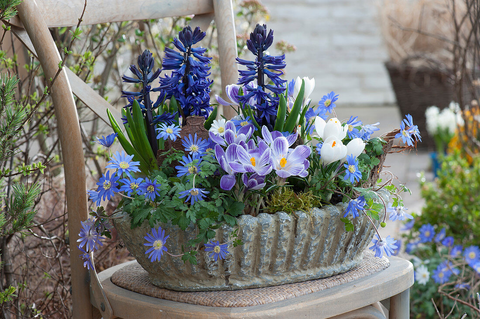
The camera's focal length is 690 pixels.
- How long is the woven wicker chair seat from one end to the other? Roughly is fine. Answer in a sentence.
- The actual length of the woven wicker chair seat is close to 39 cm.
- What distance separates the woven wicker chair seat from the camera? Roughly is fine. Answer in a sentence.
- The camera is separated from the woven wicker chair seat by 93 cm.
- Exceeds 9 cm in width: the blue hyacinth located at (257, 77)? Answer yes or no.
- no
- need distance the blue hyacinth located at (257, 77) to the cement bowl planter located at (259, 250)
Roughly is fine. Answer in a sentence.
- A string stretched from the blue hyacinth located at (257, 77) to the cement bowl planter located at (259, 250) would measure 25 cm.
